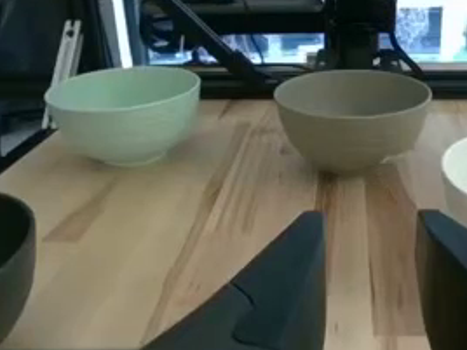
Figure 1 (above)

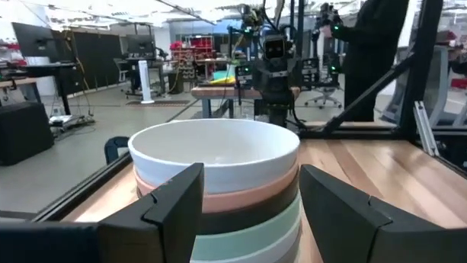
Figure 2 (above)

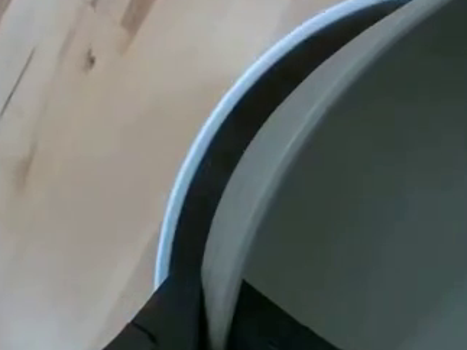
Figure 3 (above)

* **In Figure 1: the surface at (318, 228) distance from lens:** 9.5 cm.
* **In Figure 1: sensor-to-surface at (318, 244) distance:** 9.0 cm.
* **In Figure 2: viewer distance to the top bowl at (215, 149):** 29.3 cm.
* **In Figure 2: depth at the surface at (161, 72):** 566.4 cm.
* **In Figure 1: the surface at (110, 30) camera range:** 83.2 cm.
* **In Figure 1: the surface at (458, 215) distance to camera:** 34.5 cm.
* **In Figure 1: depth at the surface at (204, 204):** 52.6 cm.
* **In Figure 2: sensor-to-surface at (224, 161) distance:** 29.2 cm.
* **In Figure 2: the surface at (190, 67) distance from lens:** 574.0 cm.
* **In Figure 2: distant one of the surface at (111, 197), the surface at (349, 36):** The surface at (349, 36).
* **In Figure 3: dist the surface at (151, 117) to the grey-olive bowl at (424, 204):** 9.4 cm.
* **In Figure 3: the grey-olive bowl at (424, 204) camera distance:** 12.8 cm.
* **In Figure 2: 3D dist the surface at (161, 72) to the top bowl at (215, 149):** 577.8 cm.
